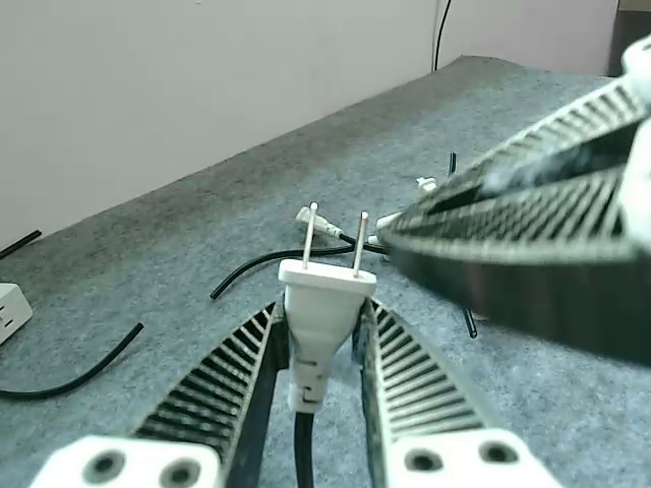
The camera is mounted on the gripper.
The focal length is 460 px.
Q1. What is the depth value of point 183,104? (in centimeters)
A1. 45.5

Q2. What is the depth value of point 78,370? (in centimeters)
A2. 27.6

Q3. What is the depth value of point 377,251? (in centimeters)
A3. 32.5

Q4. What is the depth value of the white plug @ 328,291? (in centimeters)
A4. 12.2

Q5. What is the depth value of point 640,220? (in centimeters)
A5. 6.6

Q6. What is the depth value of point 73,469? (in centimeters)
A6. 6.8

